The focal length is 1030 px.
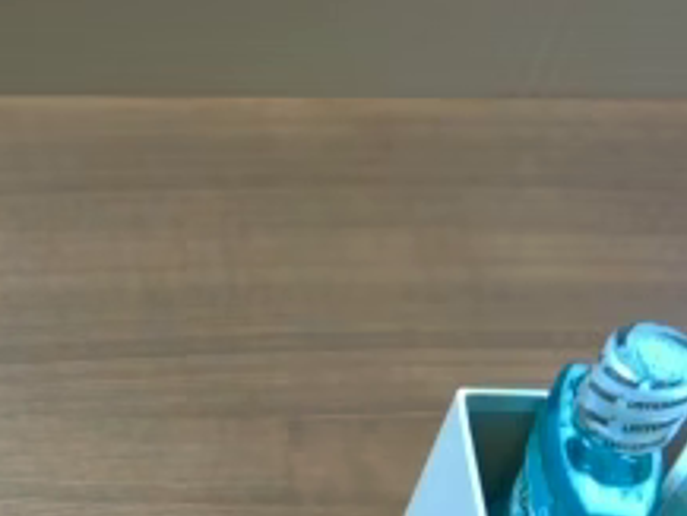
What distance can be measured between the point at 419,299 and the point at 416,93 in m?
0.190

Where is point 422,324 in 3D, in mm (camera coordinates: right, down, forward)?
(41, 37, 593)

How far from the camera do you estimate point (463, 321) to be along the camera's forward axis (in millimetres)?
600

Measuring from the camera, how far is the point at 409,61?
2.379 feet

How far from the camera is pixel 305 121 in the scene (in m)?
0.712

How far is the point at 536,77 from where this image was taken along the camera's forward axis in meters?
0.751

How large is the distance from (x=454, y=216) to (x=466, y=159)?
5.6cm

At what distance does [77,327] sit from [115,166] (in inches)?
5.45

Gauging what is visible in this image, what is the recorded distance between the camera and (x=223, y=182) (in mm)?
656

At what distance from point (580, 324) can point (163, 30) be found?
31.2 centimetres

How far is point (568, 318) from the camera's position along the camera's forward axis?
0.615 meters

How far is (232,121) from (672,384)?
0.413 meters

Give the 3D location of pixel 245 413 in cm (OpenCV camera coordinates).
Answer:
(-5.0, 7.9, 52.8)

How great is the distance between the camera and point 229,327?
0.570 meters

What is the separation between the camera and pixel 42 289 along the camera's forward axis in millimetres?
567

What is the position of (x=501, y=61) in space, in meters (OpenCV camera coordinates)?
(0.097, -0.127, 0.738)

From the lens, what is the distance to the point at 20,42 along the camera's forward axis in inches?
26.06
